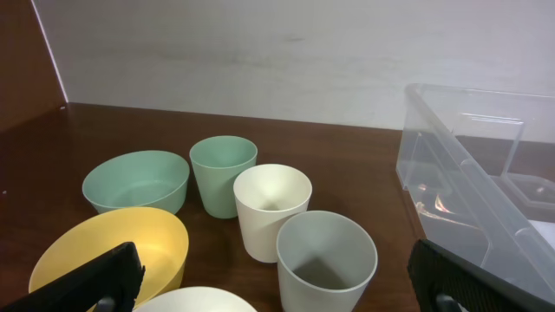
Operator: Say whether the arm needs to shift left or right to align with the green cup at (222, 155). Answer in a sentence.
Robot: For the green cup at (222, 155), it's left.
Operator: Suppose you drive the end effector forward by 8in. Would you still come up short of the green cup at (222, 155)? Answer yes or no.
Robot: yes
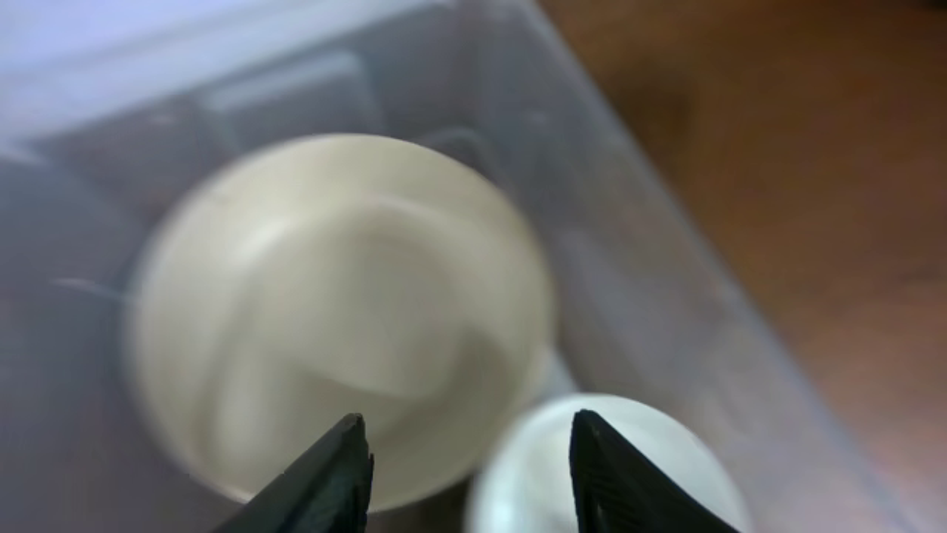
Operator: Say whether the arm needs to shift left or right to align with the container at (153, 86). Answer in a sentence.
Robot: For the container at (153, 86), it's left.
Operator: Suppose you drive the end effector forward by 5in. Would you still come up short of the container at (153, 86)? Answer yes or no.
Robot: yes
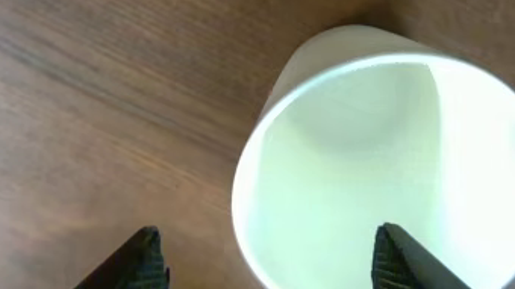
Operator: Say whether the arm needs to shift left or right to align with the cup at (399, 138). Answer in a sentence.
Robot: For the cup at (399, 138), it's right.
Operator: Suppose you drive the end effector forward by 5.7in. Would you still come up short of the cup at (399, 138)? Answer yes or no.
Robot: no
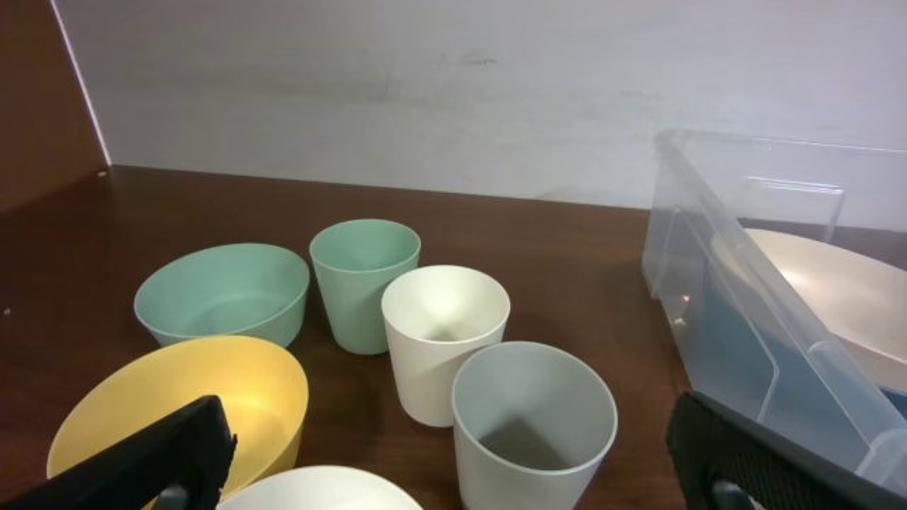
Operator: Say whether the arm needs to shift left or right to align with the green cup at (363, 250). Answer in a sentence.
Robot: For the green cup at (363, 250), it's left.
